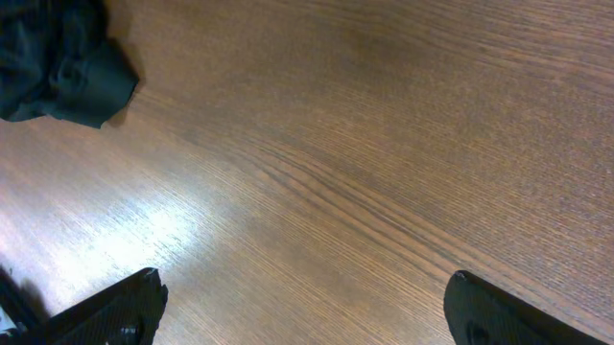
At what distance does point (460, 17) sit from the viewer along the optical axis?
0.843ft

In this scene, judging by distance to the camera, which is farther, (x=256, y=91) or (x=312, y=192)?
(x=256, y=91)

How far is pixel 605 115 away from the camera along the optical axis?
0.21m

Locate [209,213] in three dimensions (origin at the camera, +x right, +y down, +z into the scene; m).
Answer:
(-0.101, 0.045, 0.331)

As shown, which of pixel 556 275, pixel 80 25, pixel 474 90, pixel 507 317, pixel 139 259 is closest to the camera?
pixel 507 317

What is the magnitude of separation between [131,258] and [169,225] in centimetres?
6.9

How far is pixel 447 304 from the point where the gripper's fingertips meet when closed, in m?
0.04

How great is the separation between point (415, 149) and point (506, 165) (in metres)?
0.07

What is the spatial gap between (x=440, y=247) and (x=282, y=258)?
13.9 cm

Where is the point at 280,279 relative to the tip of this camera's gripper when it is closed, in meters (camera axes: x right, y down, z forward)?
(-0.022, 0.067, 0.198)

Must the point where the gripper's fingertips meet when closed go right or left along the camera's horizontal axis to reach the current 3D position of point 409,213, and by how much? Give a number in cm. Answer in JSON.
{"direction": "right", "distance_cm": 8.6}

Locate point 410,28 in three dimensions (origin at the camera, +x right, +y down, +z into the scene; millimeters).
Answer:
(93, -126, 272)

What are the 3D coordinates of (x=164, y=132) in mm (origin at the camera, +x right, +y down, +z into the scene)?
(-166, -46, 369)

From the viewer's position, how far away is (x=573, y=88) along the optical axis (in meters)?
0.22

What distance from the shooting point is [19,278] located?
45.0cm

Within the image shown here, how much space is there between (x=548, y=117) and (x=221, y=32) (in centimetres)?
32.5

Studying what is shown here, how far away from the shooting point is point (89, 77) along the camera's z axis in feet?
1.26

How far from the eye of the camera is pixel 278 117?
313 mm

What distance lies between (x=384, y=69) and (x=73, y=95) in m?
0.38

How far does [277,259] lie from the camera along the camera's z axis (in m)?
0.30

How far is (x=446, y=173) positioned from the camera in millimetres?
248

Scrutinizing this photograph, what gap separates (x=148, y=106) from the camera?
385 millimetres

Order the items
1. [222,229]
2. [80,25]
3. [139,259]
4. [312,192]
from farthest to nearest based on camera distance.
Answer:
1. [80,25]
2. [139,259]
3. [222,229]
4. [312,192]

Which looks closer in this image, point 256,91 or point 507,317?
point 507,317

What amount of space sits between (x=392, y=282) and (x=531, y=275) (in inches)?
3.83

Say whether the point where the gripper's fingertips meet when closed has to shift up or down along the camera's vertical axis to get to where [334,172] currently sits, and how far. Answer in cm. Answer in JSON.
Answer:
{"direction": "up", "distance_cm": 3.3}

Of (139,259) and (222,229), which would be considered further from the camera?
(139,259)
